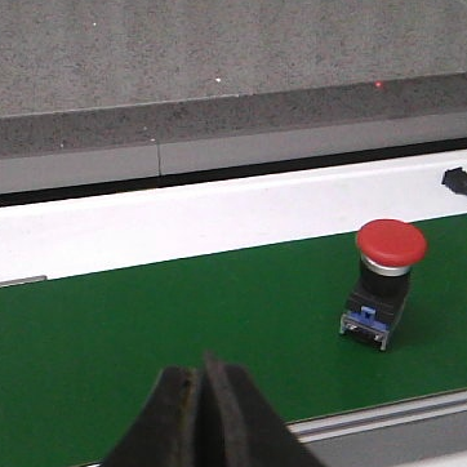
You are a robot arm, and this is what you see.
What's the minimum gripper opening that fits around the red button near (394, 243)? About 3.6 centimeters, judging by the image.
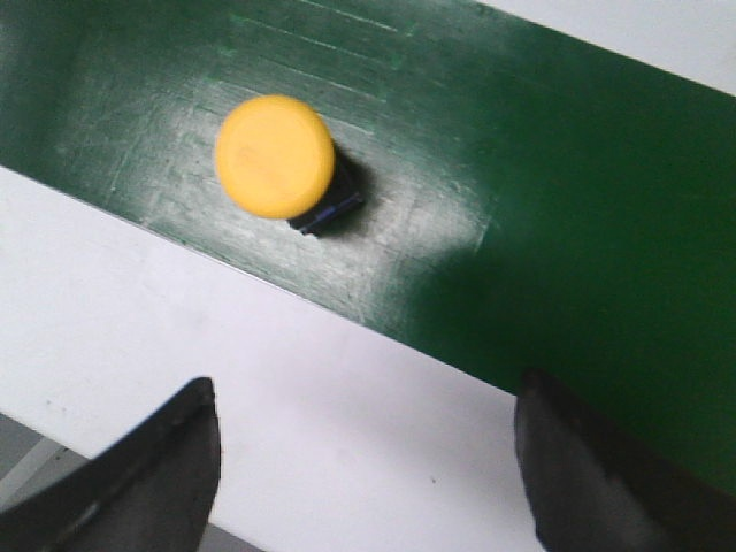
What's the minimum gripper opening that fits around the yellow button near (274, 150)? About 3.7 centimeters, judging by the image.
